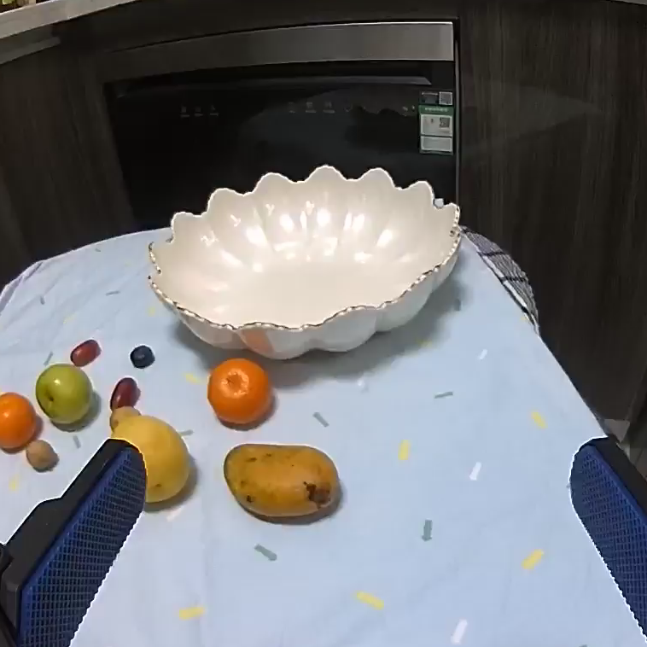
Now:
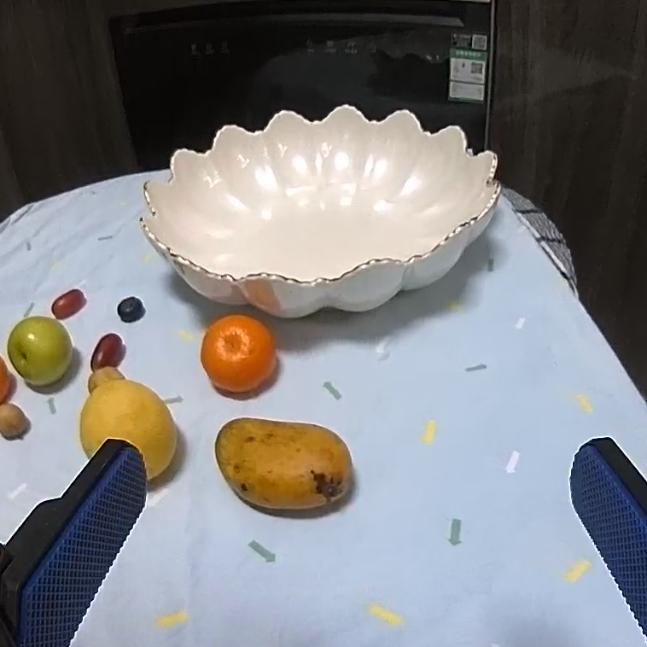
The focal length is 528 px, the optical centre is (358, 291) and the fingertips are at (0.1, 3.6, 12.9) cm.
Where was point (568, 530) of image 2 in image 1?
[532, 527]
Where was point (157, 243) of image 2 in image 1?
[165, 298]
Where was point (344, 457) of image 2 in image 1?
[331, 471]
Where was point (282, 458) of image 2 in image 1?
[279, 473]
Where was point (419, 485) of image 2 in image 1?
[397, 493]
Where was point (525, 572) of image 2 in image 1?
[490, 561]
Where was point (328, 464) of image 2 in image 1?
[317, 477]
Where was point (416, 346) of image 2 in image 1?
[393, 379]
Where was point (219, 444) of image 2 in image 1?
[226, 466]
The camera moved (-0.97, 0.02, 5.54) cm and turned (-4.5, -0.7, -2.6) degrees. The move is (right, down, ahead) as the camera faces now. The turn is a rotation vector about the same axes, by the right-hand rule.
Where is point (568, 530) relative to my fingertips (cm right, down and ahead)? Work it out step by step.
In image 1: (532, 527)
Lens distortion: too large to triangulate
Estimated depth ≈ 22.7 cm
Right of the camera ≈ 10.4 cm
Down from the camera ≈ 11.8 cm
Offset = (right, down, depth) − fingertips = (10.4, 11.8, 22.7) − (0.1, 3.6, 12.9) = (10.3, 8.2, 9.8) cm
Between the fingers? no
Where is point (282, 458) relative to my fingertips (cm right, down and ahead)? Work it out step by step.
In image 1: (279, 473)
Lens distortion: too large to triangulate
Estimated depth ≈ 24.0 cm
Right of the camera ≈ -3.6 cm
Down from the camera ≈ 7.9 cm
Offset = (right, down, depth) − fingertips = (-3.6, 7.9, 24.0) − (0.1, 3.6, 12.9) = (-3.7, 4.3, 11.1) cm
Between the fingers? no
